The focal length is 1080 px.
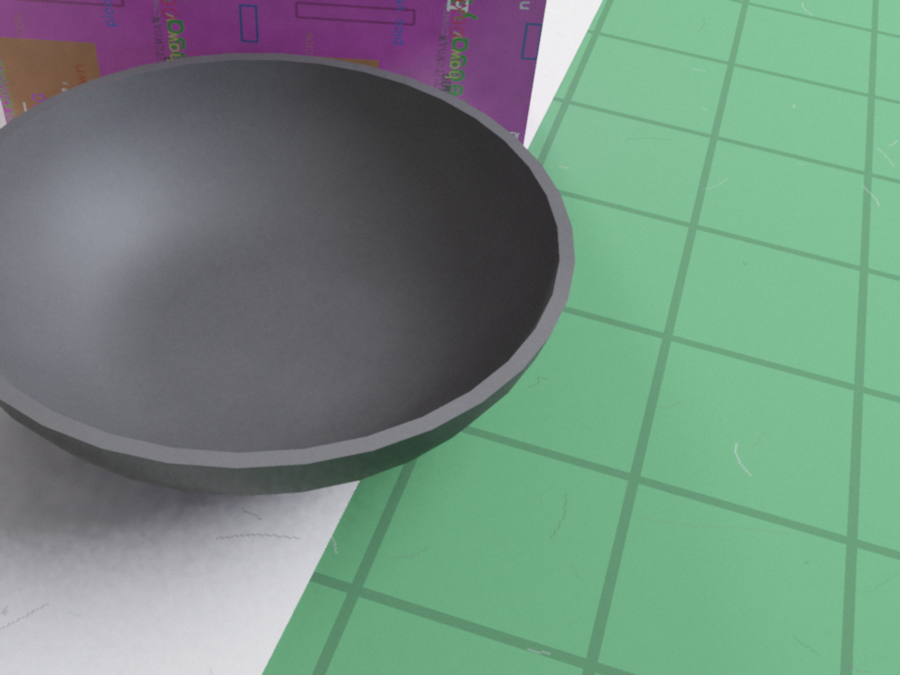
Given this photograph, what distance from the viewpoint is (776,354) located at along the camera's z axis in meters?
0.245

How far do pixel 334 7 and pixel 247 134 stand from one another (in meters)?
0.036

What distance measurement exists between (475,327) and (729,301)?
0.069 metres

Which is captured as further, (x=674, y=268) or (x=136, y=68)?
(x=674, y=268)

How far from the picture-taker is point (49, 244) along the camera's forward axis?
22.7cm

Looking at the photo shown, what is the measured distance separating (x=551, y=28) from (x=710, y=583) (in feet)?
0.662

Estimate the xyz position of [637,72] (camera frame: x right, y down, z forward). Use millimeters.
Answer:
(57, -80, 328)

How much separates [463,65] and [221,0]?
0.058 metres

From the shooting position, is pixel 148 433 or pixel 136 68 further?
pixel 136 68

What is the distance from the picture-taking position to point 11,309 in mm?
210

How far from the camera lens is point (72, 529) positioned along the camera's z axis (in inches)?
7.72

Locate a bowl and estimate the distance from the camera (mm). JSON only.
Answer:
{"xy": [268, 271], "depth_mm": 244}

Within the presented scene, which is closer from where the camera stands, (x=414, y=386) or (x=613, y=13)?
(x=414, y=386)

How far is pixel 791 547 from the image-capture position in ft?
0.681

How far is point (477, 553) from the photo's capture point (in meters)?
0.200

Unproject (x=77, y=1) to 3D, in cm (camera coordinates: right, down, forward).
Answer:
(-8.5, -7.6, 24.6)

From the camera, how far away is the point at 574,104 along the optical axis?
12.29 inches

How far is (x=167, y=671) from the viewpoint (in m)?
0.178
